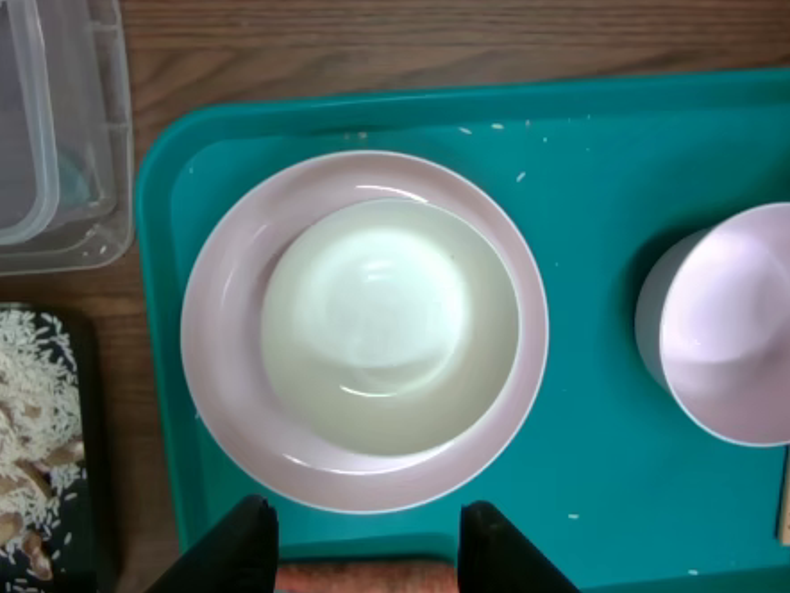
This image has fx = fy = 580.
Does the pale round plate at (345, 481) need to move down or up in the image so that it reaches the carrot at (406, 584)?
Down
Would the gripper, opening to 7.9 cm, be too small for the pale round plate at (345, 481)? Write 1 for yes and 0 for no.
1
